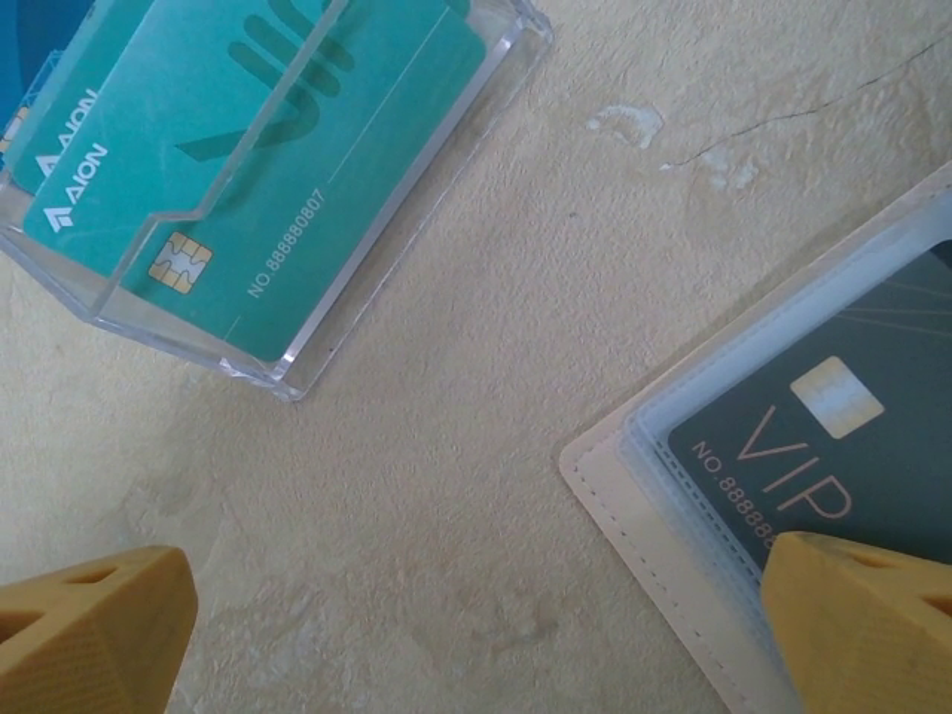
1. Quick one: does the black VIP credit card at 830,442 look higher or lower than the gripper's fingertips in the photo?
higher
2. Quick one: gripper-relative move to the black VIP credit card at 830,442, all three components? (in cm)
right 6.0 / up 1.6 / forward 1.1
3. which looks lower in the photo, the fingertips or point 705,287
the fingertips
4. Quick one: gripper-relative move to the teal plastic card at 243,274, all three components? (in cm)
left 5.0 / up 3.3 / forward 4.9
